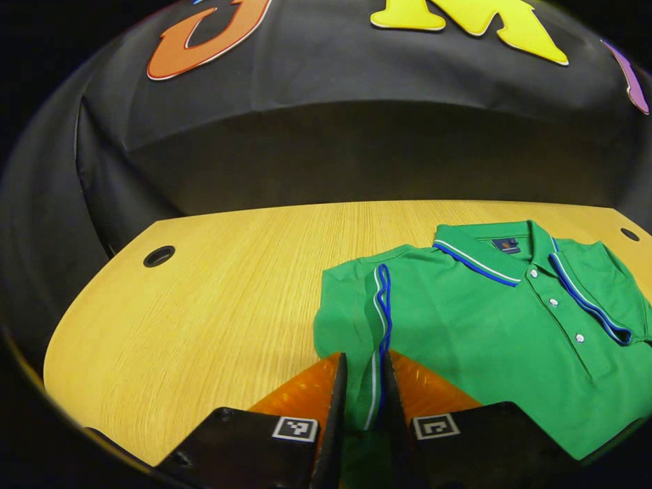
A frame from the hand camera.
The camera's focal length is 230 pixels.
Question: Report the depth difference of the point at 200,178 with respect to the point at 372,87.
Answer: 10.9 centimeters

Question: I need the depth offset of the wooden bench at pixel 200,321 relative to the point at 424,314, please.
Answer: 2.7 centimeters

Question: Camera distance of the sleeve at pixel 374,321?
Answer: 14.8 centimeters

Question: The wooden bench at pixel 200,321 and the sleeve at pixel 374,321: distance?
Answer: 15.2 centimeters

Question: Please report the distance between the lens and the point at 199,340.
Answer: 15.4 centimeters

Question: Estimate the distance between the camera and the point at 412,238.
Answer: 22.4 centimeters

Question: Which is at less depth: the point at 265,200 or the point at 241,388?
Answer: The point at 241,388

